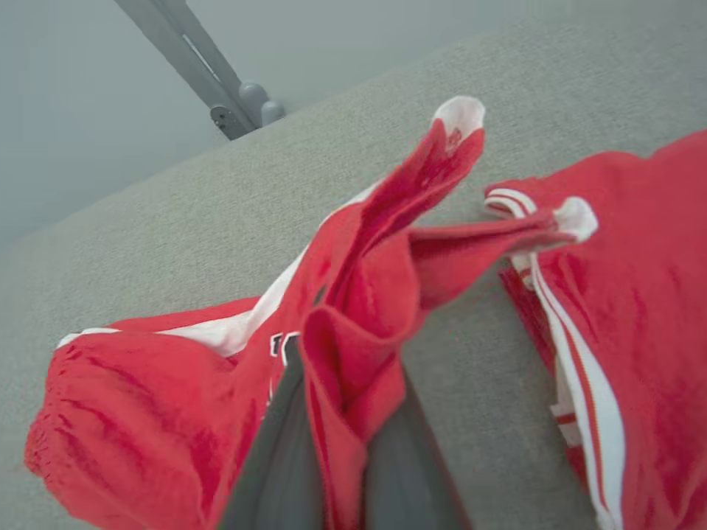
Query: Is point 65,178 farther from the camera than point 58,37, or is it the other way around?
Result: point 65,178
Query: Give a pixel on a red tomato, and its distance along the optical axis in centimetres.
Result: red tomato not found
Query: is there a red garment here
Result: yep
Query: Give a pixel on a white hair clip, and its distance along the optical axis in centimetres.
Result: no white hair clip visible
